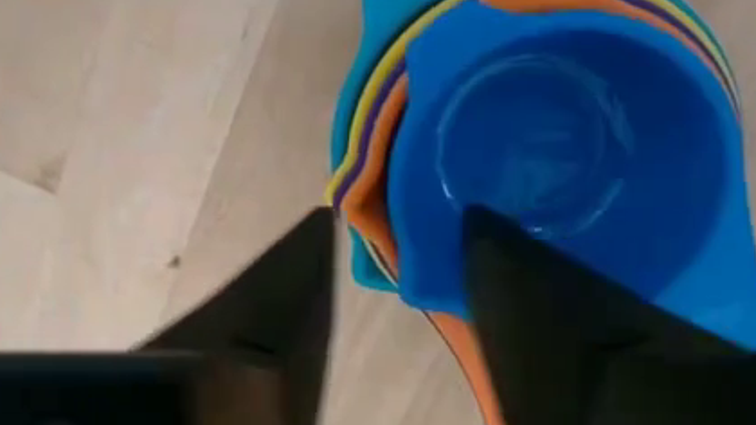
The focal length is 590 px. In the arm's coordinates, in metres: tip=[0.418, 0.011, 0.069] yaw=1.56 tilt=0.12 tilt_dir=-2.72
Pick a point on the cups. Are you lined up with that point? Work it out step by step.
Cups: pixel (400, 197)
Where the gripper would land: (406, 237)
Gap right in the picture: about -0.001 m
Gap up in the picture: about 0.008 m
Picture right, in the arm's axes = (cos(yaw), sin(yaw)) = (cos(1.56), sin(1.56)) = (0.011, 1.000)
Picture up, in the arm's axes = (-sin(yaw), cos(yaw)) = (-1.000, 0.011)
Move = gap right * picture right + gap up * picture up = -0.001 * (0.011, 1.000) + 0.008 * (-1.000, 0.011) = (-0.008, -0.001) m
Goal = tip + move = (0.418, 0.011) + (-0.008, -0.001) = (0.410, 0.010) m
Length of the move = sqrt((-0.008)^2 + (-0.001)^2) = 0.008 m
Lined up (within 0.02 m)? 0.008 < 0.02, so yes
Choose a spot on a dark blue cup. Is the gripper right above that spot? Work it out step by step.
Dark blue cup: pixel (562, 150)
Where the gripper would land: (406, 237)
Gap right in the picture: about 0.034 m
Gap up in the picture: about 0.011 m
Picture right, in the arm's axes = (cos(yaw), sin(yaw)) = (cos(1.56), sin(1.56)) = (0.011, 1.000)
Picture up, in the arm's axes = (-sin(yaw), cos(yaw)) = (-1.000, 0.011)
Move = gap right * picture right + gap up * picture up = 0.034 * (0.011, 1.000) + 0.011 * (-1.000, 0.011) = (-0.011, 0.034) m
Goal = tip + move = (0.418, 0.011) + (-0.011, 0.034) = (0.407, 0.045) m
Length of the move = sqrt((-0.011)^2 + 0.034^2) = 0.036 m
Lined up (within 0.02 m)? 0.036 >= 0.02, so no
